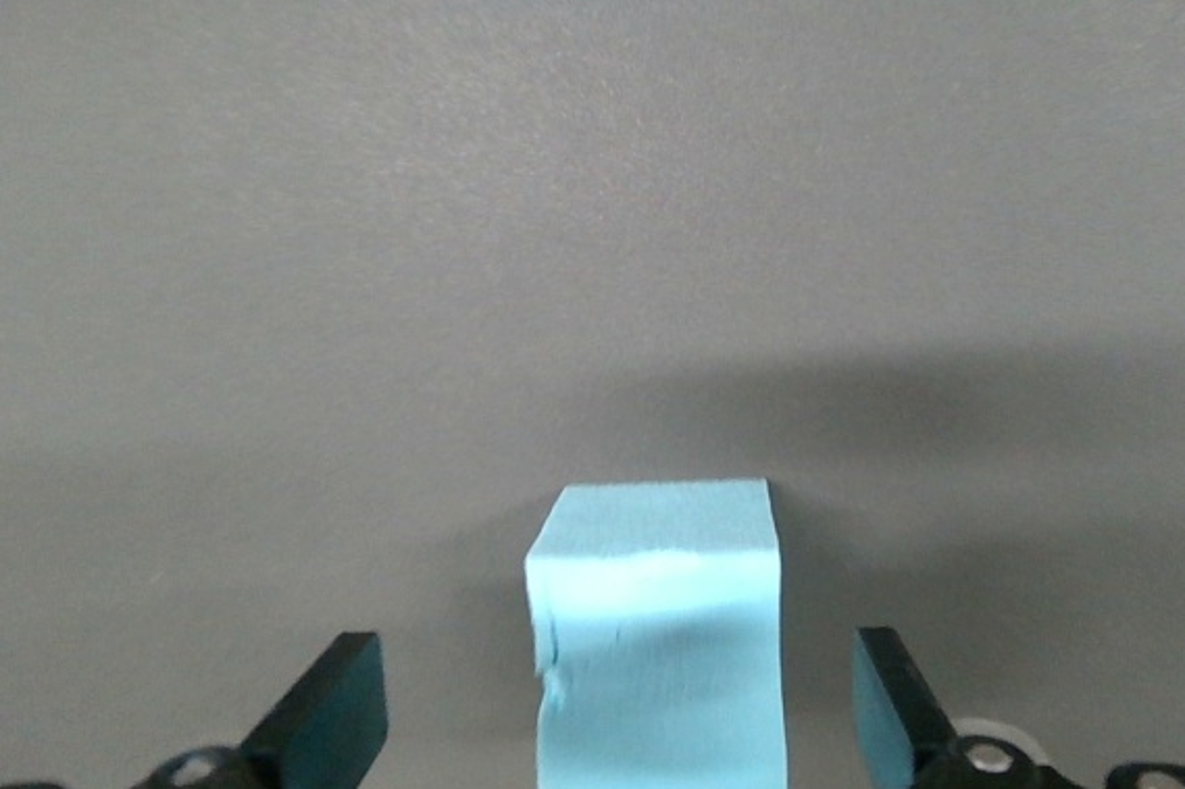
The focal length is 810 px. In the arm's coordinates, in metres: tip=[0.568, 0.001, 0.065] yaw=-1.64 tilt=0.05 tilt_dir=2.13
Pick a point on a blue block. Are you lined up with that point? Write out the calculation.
Blue block: at (661, 644)
Going straight down, the gripper lands at: (624, 672)
Offset right in the picture ≈ 0.008 m
Offset up in the picture ≈ 0.006 m
Picture right, in the arm's axes = (cos(yaw), sin(yaw)) = (cos(-1.64), sin(-1.64)) = (-0.069, -0.998)
Picture up, in the arm's axes = (-sin(yaw), cos(yaw)) = (0.998, -0.069)
Move = offset right × picture right + offset up × picture up = 0.008 × (-0.069, -0.998) + 0.006 × (0.998, -0.069) = (0.005, -0.008) m
Goal = tip + move = (0.568, 0.001) + (0.005, -0.008) = (0.573, -0.007) m
Distance to move = √(0.005² + (-0.008)²) = 0.009 m
Lined up (within 0.02 m)? 0.009 < 0.02, so yes
